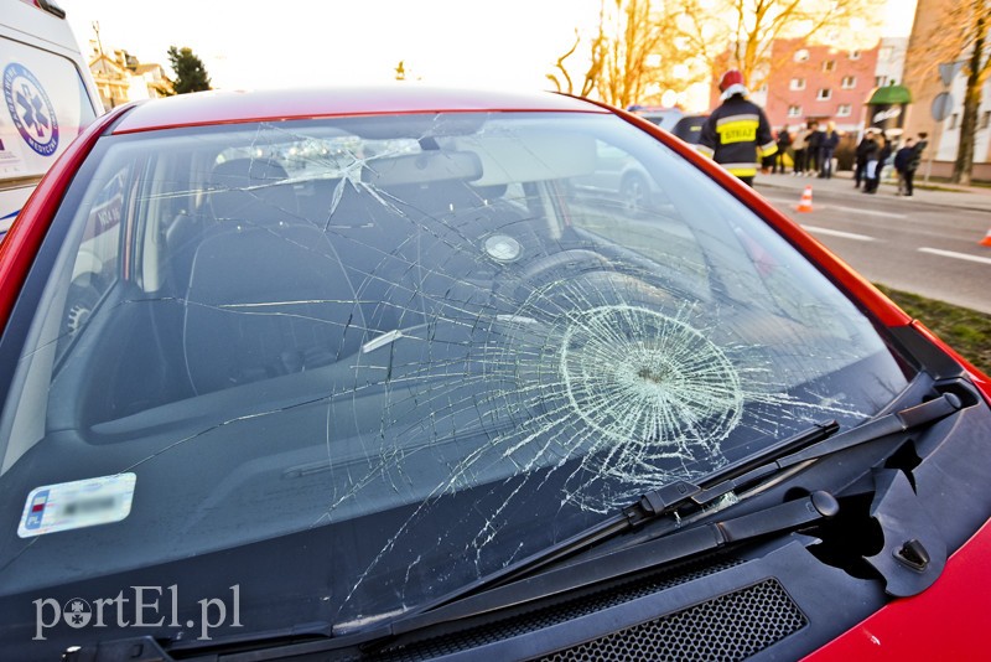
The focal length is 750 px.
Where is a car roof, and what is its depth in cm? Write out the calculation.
Position in the image: (332, 104)
Opposite edges: (117, 123), (603, 108)
Size in pixels = √((603 − 117)² + (123 − 108)²) = 486 px
Physical size ≈ 108.0 cm
Distance = focal length × physical size / size in pixels = 750 × 108.0 / 486 = 166.7 cm
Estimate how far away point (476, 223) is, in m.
1.538
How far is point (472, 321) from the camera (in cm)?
143.3
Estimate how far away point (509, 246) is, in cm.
152.9
